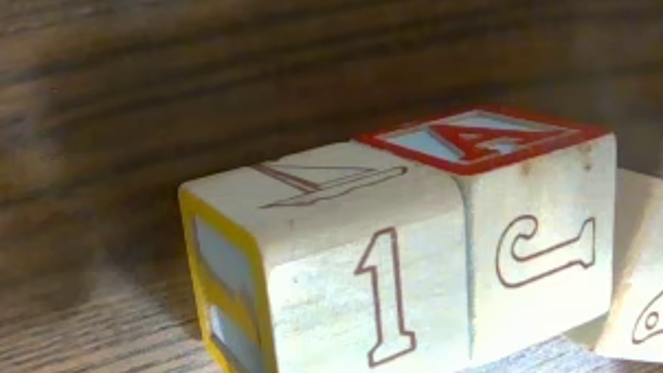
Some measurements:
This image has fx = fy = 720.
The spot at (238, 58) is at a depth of 110 millimetres.
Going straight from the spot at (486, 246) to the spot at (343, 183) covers 21 millimetres.
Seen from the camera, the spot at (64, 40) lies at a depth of 96 millimetres.
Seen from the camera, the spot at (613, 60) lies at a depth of 153 millimetres.
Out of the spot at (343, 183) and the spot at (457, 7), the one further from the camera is the spot at (457, 7).
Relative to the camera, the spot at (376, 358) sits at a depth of 96 millimetres.
